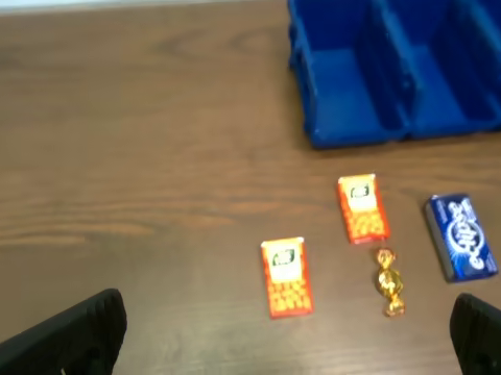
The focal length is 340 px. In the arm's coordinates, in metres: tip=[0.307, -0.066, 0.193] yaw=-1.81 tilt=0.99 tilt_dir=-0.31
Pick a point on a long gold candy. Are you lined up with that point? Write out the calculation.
Long gold candy: pixel (390, 285)
Going straight down, the gripper lands at: (266, 356)
Error right in the picture ~ 0.102 m
Error up in the picture ~ 0.058 m
Picture right, in the arm's axes = (cos(yaw), sin(yaw)) = (cos(-1.81), sin(-1.81)) = (-0.237, -0.972)
Picture up, in the arm's axes = (-sin(yaw), cos(yaw)) = (0.972, -0.237)
Move = error right * picture right + error up * picture up = 0.102 * (-0.237, -0.972) + 0.058 * (0.972, -0.237) = (0.032, -0.113) m
Goal = tip + move = (0.307, -0.066) + (0.032, -0.113) = (0.339, -0.179) m
Distance to move = sqrt(0.032**2 + (-0.113)**2) = 0.117 m
Lined up (within 0.02 m)? 0.117 >= 0.02, so no
